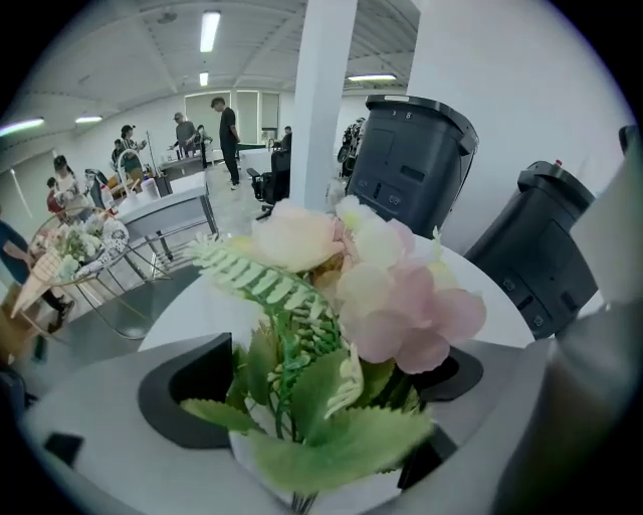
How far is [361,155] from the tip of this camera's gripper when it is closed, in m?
0.974

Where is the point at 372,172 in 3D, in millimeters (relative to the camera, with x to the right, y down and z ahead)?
(284, -481, 748)

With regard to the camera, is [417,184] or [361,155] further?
[361,155]

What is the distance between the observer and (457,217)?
104.7 centimetres

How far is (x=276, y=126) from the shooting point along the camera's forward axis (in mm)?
4572

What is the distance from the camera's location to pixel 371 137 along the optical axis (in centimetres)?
67.3

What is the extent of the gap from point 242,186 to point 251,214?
1.357m

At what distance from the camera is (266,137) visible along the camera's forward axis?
15.503 feet

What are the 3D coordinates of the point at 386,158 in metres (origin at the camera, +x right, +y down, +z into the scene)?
(0.329, -0.509, 0.648)

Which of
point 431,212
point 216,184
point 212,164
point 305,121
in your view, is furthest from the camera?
point 212,164

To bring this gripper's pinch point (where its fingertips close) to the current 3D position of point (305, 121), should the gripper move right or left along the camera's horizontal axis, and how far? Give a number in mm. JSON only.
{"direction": "left", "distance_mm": 99}

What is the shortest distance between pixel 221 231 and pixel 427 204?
2024mm

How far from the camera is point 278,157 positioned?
1.079m

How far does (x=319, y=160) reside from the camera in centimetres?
94.1

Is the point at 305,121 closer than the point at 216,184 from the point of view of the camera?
Yes

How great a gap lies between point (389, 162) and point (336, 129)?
1.596ft

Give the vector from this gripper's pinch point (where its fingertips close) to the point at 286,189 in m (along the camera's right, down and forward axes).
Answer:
(-0.354, -0.768, 1.343)

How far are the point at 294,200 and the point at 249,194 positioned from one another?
1.836m

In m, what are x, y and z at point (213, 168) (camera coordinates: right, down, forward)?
(-3.430, -2.921, 3.845)

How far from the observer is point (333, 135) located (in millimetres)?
850

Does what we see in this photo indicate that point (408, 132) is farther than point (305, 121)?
No

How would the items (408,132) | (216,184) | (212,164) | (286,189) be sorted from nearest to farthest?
(408,132), (286,189), (216,184), (212,164)

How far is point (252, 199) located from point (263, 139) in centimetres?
441.6

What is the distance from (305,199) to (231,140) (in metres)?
2.580

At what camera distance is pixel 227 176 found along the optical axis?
10.637ft

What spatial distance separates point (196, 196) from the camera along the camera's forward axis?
69.8cm
